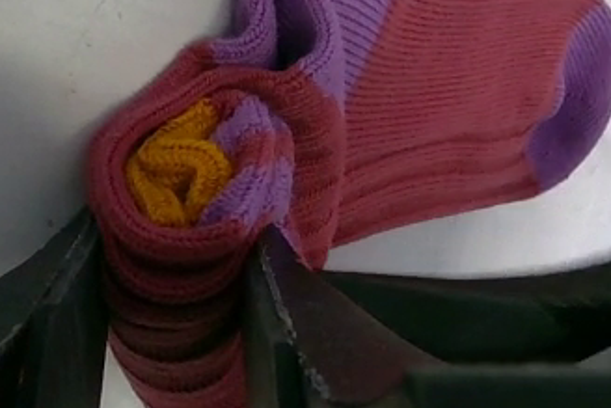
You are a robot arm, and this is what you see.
how far till the fingertips are even with the sock @ (371, 101) roughly 4.5 cm
Which way to the sock @ (371, 101) from the tool tip, left or right? right
